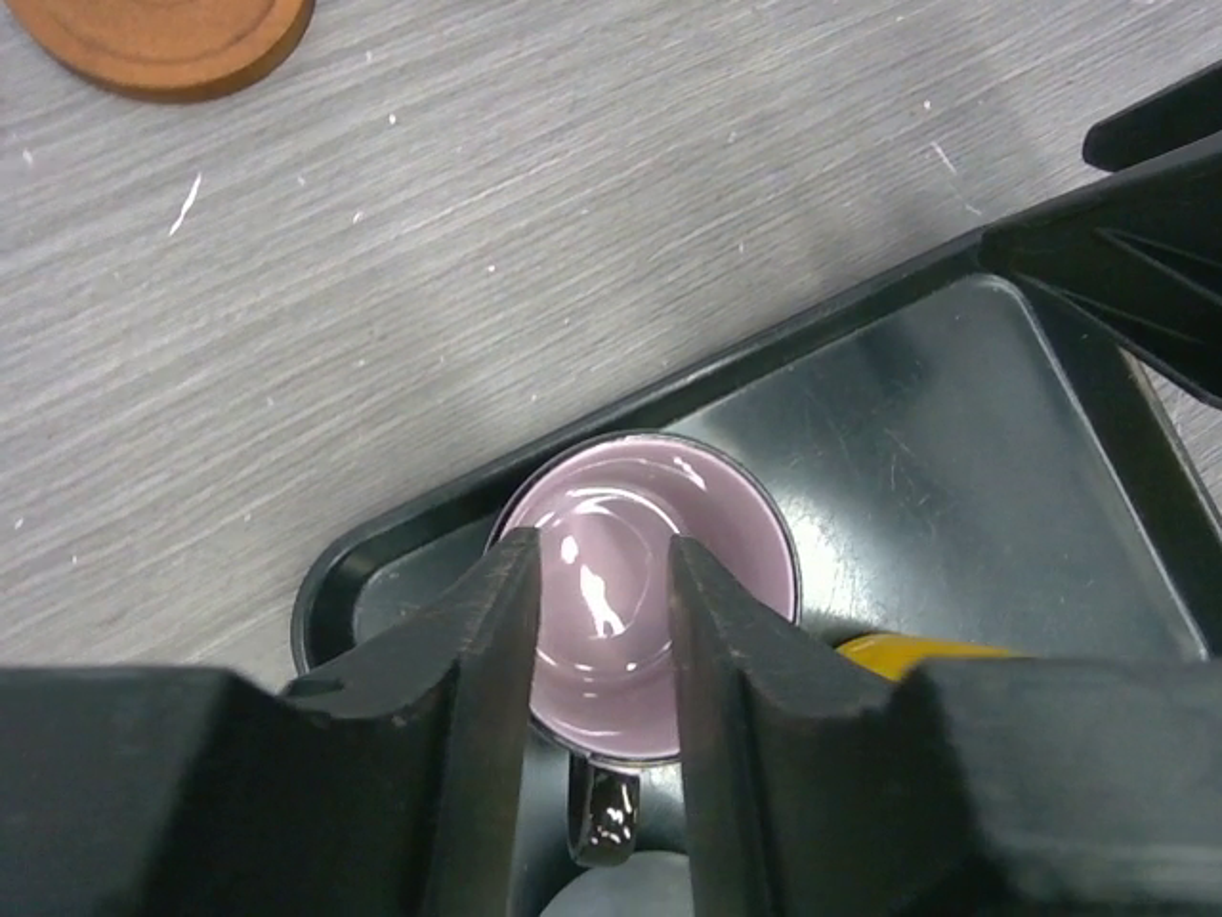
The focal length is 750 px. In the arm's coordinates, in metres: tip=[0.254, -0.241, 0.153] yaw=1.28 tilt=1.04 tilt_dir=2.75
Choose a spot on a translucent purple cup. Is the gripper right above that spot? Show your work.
Translucent purple cup: pixel (646, 478)
Where the gripper would land: (543, 560)
Error right in the image ≈ 0.025 m
Error up in the image ≈ 0.023 m
Image right, in the arm's axes = (cos(yaw), sin(yaw)) = (cos(1.28), sin(1.28)) = (0.287, 0.958)
Image up, in the arm's axes = (-sin(yaw), cos(yaw)) = (-0.958, 0.287)
Move = error right · image right + error up · image up = 0.025 · (0.287, 0.958) + 0.023 · (-0.958, 0.287) = (-0.015, 0.031) m
New position = tip + move = (0.254, -0.241) + (-0.015, 0.031) = (0.239, -0.210) m
Length of the move = √((-0.015)² + 0.031²) = 0.034 m
Lined up (within 0.02 m)? 0.034 ≥ 0.02, so no
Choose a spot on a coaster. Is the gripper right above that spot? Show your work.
Coaster: pixel (146, 48)
Where the gripper would land: (543, 560)
Error right in the image ≈ -0.149 m
Error up in the image ≈ 0.181 m
Image right, in the arm's axes = (cos(yaw), sin(yaw)) = (cos(1.28), sin(1.28)) = (0.287, 0.958)
Image up, in the arm's axes = (-sin(yaw), cos(yaw)) = (-0.958, 0.287)
Move = error right · image right + error up · image up = -0.149 · (0.287, 0.958) + 0.181 · (-0.958, 0.287) = (-0.216, -0.091) m
New position = tip + move = (0.254, -0.241) + (-0.216, -0.091) = (0.038, -0.332) m
Length of the move = √((-0.216)² + (-0.091)²) = 0.234 m
Lined up (within 0.02 m)? 0.234 ≥ 0.02, so no
